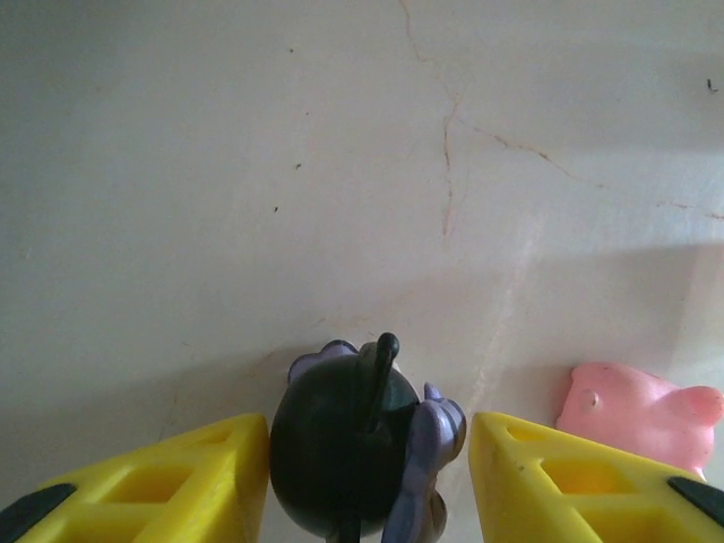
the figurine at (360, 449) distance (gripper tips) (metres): 0.016
